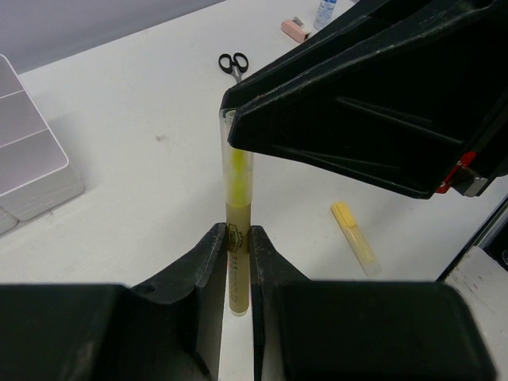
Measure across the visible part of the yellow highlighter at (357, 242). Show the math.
True size ≈ 11.5 cm
Edge pixels: (336, 203), (375, 274)
Size in pixels = √((375 - 336)² + (274 - 203)²) = 81 px
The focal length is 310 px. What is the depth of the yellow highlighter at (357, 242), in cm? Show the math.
Distance from the camera = focal length × true size / size in pixels = 310 × 11.5 / 81 = 44.0 cm
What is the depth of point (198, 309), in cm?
7.1
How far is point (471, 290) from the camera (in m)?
0.443
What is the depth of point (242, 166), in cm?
12.1
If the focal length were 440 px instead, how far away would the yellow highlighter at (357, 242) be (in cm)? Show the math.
Distance from the camera = focal length × true size / size in pixels = 440 × 11.5 / 81 = 62.5 cm
